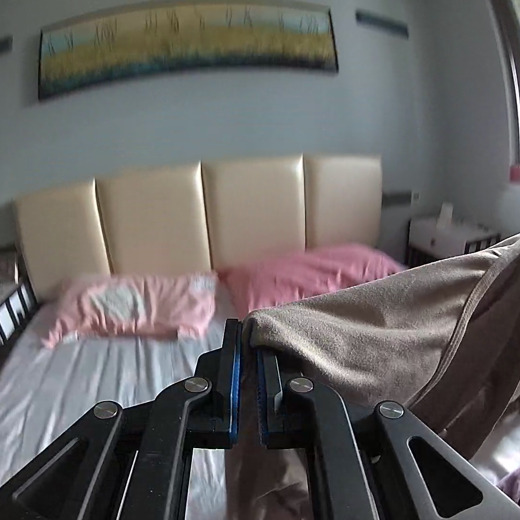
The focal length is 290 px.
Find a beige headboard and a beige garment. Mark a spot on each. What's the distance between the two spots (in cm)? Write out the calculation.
Beige headboard: pixel (199, 217), depth ≈ 125.1 cm
Beige garment: pixel (440, 337), depth ≈ 12.2 cm
Gap across the image ≈ 35.0 cm
Depth gap = 125.1 - 12.2 = 112.9 cm
Total distance = sqrt(gap across the image^2 + depth gap^2) = sqrt(35.0^2 + 112.9^2) = 118.2 cm
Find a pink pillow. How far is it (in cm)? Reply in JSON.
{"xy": [299, 275], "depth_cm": 109.1}
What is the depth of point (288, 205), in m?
1.331
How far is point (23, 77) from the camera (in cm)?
93.1
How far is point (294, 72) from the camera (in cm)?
123.7
